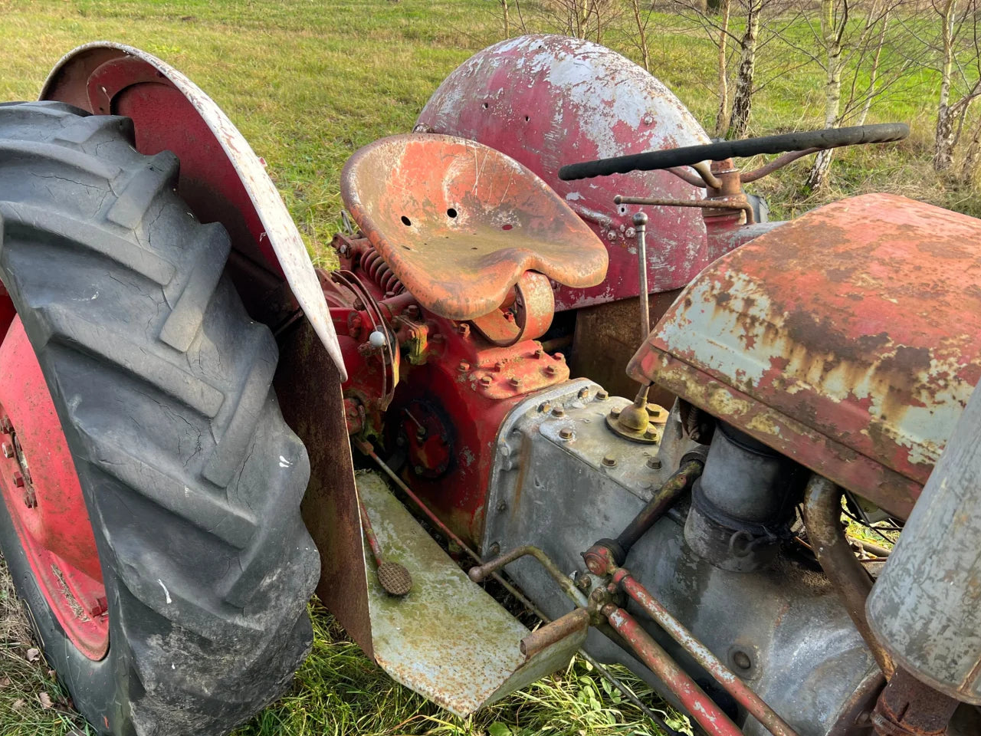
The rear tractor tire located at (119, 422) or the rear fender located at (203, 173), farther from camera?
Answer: The rear fender, by depth.
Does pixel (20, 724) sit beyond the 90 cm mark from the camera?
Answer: Yes.
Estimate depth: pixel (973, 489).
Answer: It's about 105 cm away.
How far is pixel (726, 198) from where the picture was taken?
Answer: The camera is 206 cm from pixel (726, 198).
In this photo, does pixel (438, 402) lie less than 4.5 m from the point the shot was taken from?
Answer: Yes.
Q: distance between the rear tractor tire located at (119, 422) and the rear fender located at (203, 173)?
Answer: The distance is about 56 cm.
